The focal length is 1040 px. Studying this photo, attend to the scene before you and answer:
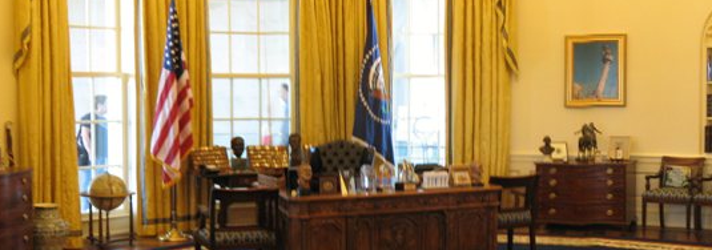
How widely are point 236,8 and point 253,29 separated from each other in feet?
0.88

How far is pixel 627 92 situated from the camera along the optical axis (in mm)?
10326

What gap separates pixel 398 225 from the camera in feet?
23.9

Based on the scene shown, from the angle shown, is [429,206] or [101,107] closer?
[429,206]

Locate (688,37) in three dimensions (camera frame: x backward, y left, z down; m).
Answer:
(-10.07, -3.25, -0.85)

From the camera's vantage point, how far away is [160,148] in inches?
365

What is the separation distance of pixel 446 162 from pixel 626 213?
1907 mm

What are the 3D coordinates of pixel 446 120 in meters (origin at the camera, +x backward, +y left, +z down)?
(-10.72, -0.94, -0.05)

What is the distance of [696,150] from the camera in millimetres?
10089

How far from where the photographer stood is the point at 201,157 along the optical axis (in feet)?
31.5

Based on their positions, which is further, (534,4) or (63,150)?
(534,4)

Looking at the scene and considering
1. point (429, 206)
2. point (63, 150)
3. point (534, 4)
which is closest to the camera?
point (429, 206)

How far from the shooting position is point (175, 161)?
927 centimetres

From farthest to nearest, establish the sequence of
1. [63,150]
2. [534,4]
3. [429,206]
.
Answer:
[534,4] → [63,150] → [429,206]

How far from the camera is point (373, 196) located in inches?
283

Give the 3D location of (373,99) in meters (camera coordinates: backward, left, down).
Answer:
(-10.02, -0.17, -0.25)

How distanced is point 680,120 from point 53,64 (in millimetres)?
5927

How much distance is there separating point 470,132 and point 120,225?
11.8 ft

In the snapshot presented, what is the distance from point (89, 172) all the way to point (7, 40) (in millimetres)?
1541

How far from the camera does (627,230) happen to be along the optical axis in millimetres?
9912

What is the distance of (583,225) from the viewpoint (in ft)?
32.6

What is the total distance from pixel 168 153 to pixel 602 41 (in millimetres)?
4425
